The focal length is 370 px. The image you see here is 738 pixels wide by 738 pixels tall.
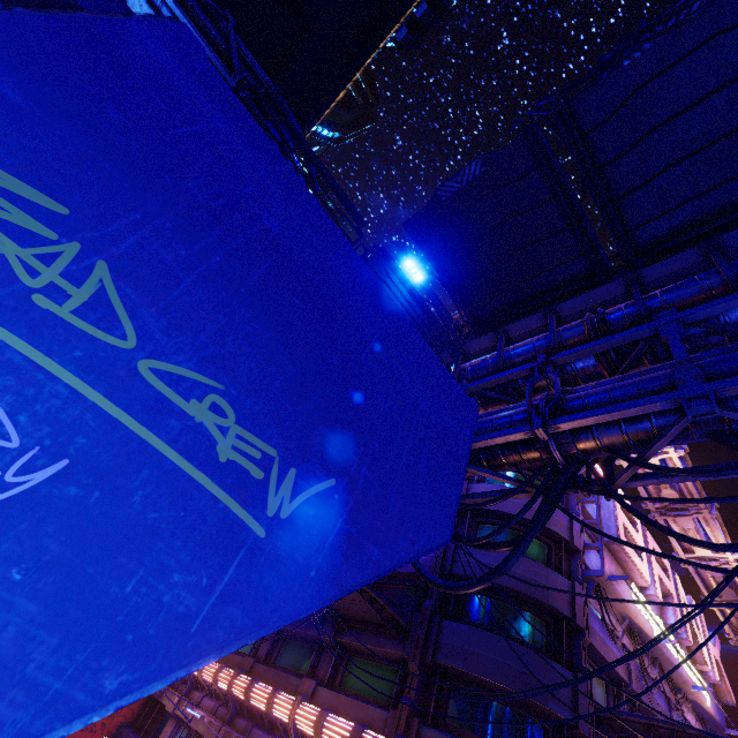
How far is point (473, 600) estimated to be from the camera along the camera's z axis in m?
14.4

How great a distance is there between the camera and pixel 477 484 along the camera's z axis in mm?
17500

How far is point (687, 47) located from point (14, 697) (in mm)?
12231

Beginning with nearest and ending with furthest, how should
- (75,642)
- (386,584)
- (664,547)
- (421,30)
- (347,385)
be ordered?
(75,642) < (347,385) < (386,584) < (664,547) < (421,30)

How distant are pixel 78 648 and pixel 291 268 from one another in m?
3.96

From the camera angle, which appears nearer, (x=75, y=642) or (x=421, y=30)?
(x=75, y=642)

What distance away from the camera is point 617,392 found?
7227 mm

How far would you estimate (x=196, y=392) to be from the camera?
11.0ft

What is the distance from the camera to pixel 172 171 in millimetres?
3922

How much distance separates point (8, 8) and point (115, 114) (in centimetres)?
103

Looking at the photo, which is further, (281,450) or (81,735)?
(81,735)

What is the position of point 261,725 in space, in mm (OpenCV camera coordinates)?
(-4579, 15158, 15672)

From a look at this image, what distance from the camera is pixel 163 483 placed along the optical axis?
292 cm

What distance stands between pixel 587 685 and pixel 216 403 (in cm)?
1612

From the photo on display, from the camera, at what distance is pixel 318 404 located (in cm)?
430

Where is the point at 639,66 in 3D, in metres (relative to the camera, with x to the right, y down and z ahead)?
(5.35, -5.99, 7.30)

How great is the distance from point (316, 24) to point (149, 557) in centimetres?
6569

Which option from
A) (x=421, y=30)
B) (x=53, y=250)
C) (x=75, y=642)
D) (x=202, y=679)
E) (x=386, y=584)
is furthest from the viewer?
(x=421, y=30)

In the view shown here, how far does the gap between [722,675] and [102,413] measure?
3189 centimetres

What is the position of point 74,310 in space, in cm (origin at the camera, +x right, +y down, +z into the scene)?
(-230, -45, 288)

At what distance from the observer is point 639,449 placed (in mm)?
7180

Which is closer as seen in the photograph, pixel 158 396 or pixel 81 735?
pixel 158 396

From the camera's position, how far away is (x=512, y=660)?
1211 cm
